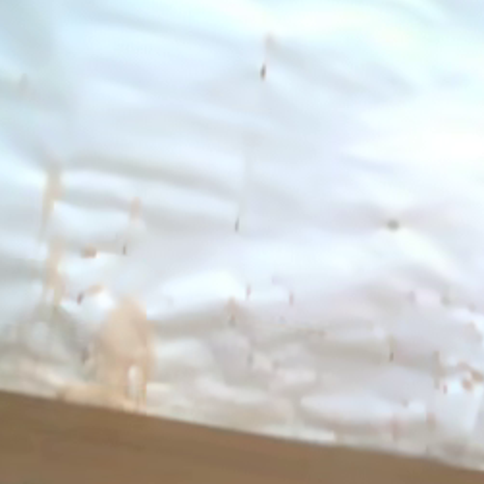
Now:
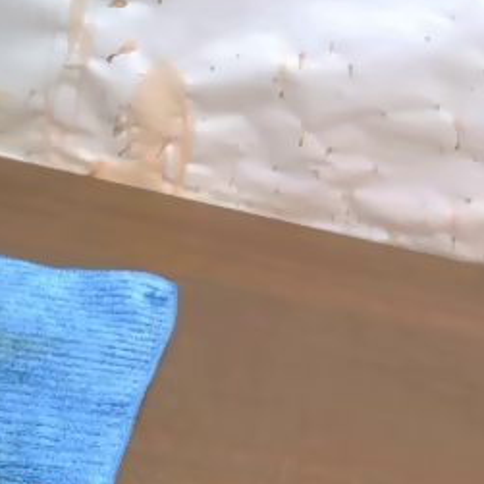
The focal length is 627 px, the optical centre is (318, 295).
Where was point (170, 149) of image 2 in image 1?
[133, 371]
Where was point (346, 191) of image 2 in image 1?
[293, 400]
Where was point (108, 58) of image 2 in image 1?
[78, 299]
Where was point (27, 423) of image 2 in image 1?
out of view
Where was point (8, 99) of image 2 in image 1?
out of view
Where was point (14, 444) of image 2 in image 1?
out of view
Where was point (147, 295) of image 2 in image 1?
out of view
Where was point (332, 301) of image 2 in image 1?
out of view
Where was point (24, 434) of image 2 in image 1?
out of view
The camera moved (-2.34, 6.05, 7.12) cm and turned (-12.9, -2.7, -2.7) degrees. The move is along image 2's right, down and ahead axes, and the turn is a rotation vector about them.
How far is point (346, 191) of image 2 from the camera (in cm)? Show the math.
In image 1: (293, 400)
Lens distortion: small
Corrected for the turn = (293, 400) rotated by (12.9, 2.7, 2.7) degrees = (321, 257)
Disparity in y = 257 - 191 = 66 px
Pixels from centre = 257 - 295 = -38 px
Depth = (focal length * move down - pixels from centre * move ahead) / disparity = (627 * 6.05 - (-38) * 7.12) / 66 = (3793.35 - (-270.56)) / 66 = 4063.91 / 66 = 61.6 cm
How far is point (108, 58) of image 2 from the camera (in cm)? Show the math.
In image 1: (78, 299)
Lens distortion: small
Corrected for the turn = (78, 299) rotated by (12.9, 2.7, 2.7) degrees = (109, 146)
Disparity in y = 146 - 58 = 88 px
Pixels from centre = 146 - 295 = -149 px
Depth = (focal length * move down - pixels from centre * move ahead) / disparity = (627 * 6.05 - (-149) * 7.12) / 88 = (3793.35 - (-1060.88)) / 88 = 4854.23 / 88 = 55.2 cm
